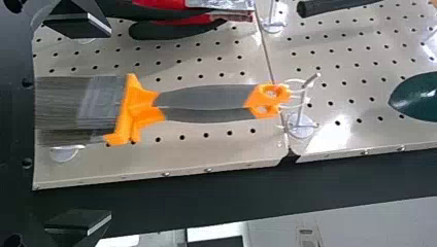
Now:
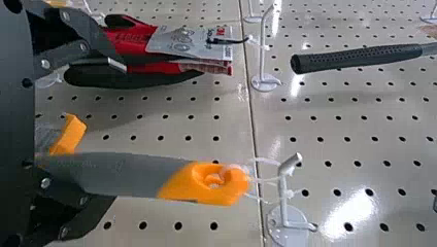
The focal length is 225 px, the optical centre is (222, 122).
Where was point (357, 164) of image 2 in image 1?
[343, 83]
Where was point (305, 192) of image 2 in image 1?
[309, 105]
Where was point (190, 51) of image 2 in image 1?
[219, 4]
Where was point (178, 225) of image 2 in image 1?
[229, 132]
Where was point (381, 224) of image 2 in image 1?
[357, 119]
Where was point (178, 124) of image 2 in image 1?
[211, 64]
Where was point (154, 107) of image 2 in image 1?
[187, 53]
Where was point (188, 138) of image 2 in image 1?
[221, 75]
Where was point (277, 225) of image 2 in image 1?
[294, 126]
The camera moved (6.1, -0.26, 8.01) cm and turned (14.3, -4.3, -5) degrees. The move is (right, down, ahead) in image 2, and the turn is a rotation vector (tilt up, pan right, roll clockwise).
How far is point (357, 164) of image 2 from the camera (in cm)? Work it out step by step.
In image 1: (343, 83)
Lens distortion: small
With the camera's turn undone = (343, 83) rotated by (-14.3, 4.3, 5) degrees = (366, 151)
Shift in y = 151 - 164 = -13 px
Pixels from centre = 151 - 122 = 29 px
Depth = (focal length × move down - pixels from centre × move ahead) / shift = (225 × (-0.26) - 29 × 8.01) / (-13) = (-58.5 - 232.29) / (-13) = -290.79 / (-13) = 22.4 cm
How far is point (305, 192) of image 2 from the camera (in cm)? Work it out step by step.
In image 1: (309, 105)
Lens distortion: small
With the camera's turn undone = (309, 105) rotated by (-14.3, 4.3, 5) degrees = (329, 171)
Shift in x = 329 - 305 = 24 px
Pixels from centre = 329 - 222 = 107 px
Depth = (focal length × move right - pixels from centre × move ahead) / shift = (225 × 6.1 - 107 × 8.01) / 24 = (1372.5 - 857.07) / 24 = 515.43 / 24 = 21.5 cm
